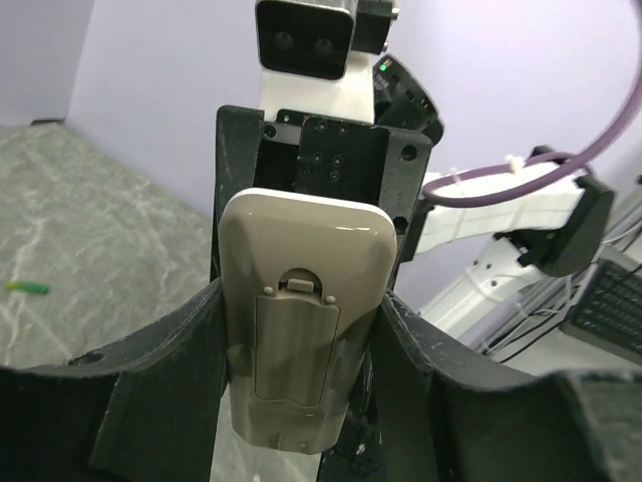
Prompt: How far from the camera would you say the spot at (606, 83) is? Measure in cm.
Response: Looks like 60.8 cm.

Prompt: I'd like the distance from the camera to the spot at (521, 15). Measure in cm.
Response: The spot at (521, 15) sits about 59.0 cm away.

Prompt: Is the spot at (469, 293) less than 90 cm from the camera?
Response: Yes.

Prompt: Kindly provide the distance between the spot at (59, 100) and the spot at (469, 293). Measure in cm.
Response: My estimate is 83.8 cm.

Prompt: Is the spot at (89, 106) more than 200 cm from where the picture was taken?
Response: No.

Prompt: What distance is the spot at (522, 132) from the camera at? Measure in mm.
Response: About 660 mm from the camera.

